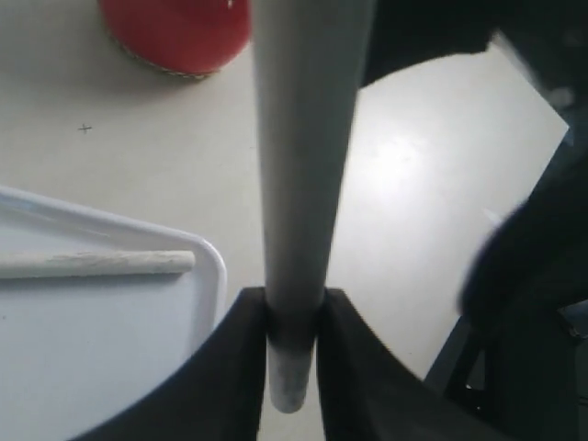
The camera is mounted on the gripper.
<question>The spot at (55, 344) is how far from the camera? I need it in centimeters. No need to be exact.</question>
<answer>25 cm</answer>
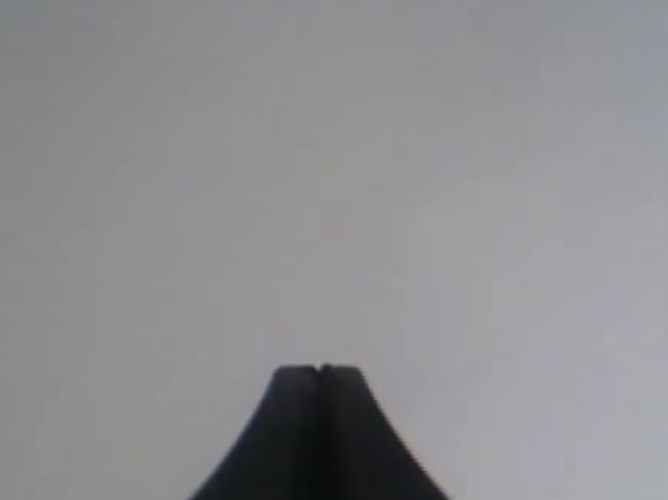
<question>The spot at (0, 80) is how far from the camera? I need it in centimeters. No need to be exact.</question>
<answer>42 cm</answer>
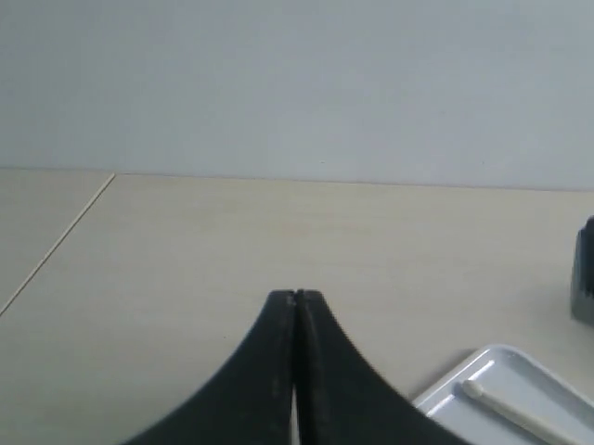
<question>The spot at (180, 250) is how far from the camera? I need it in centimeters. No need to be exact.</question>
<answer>61 cm</answer>
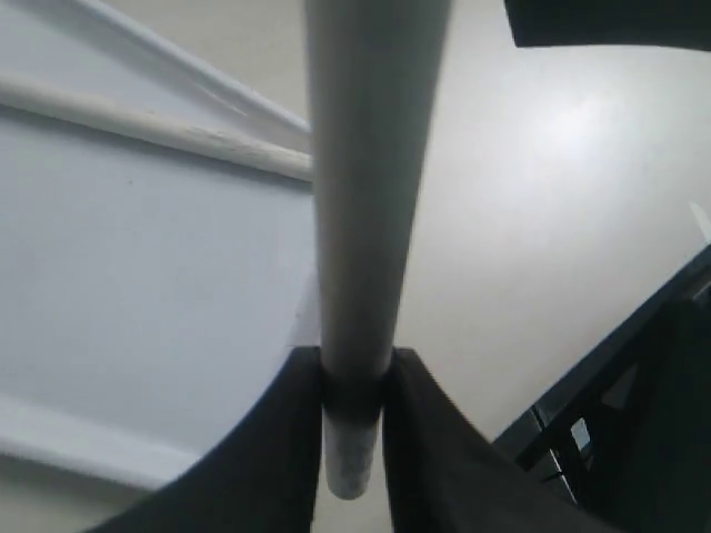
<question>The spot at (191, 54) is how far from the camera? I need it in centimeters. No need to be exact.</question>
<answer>30 cm</answer>
